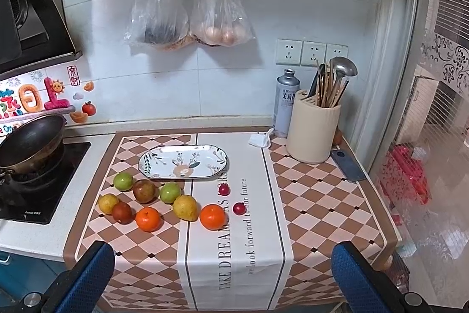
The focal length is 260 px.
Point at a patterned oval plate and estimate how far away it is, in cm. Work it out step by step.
Position in the image: (204, 160)
Edges: (138, 163), (226, 161)
Size in pixels = sqrt((226 - 138)^2 + (163 - 161)^2) = 88 px
Physical size: about 28.6 cm
Distance from the camera = focal length * physical size / size in pixels = 260 * 28.6 / 88 = 84.5 cm
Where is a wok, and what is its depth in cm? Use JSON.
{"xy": [25, 146], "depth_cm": 80.4}
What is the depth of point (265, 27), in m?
0.764
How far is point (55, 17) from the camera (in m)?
0.570
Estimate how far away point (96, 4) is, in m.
0.670
